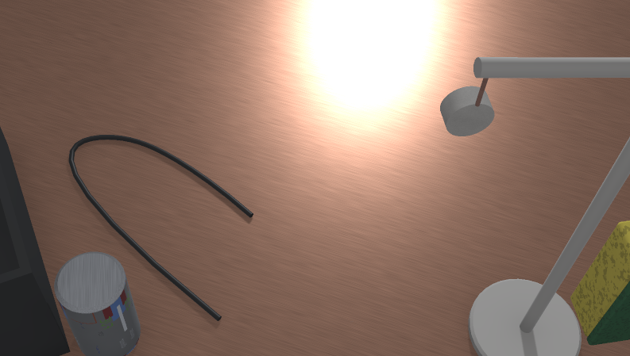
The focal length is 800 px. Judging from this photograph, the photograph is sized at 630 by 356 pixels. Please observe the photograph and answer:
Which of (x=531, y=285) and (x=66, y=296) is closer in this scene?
(x=66, y=296)

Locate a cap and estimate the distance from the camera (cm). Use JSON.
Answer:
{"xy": [466, 112], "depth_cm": 54.5}

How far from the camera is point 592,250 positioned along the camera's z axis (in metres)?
0.948

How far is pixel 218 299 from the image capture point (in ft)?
2.907

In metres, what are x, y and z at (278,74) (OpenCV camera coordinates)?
(-0.050, -0.142, 1.090)

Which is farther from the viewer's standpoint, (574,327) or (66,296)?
(574,327)

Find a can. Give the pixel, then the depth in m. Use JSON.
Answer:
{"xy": [98, 306], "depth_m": 0.742}

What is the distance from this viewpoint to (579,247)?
0.720m

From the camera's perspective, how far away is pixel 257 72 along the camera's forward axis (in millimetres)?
1090

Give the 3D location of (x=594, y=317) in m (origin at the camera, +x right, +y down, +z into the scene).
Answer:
(0.198, 0.099, 0.564)

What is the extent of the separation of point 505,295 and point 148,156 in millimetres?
461

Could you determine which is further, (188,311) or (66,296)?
(188,311)

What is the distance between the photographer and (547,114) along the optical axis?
1072mm

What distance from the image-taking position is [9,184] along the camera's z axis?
79.1cm

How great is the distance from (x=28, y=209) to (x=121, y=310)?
0.245m

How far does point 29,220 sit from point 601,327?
64.2 cm

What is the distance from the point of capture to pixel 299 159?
100.6 centimetres

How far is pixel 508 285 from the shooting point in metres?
0.898

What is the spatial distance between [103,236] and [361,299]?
1.001ft
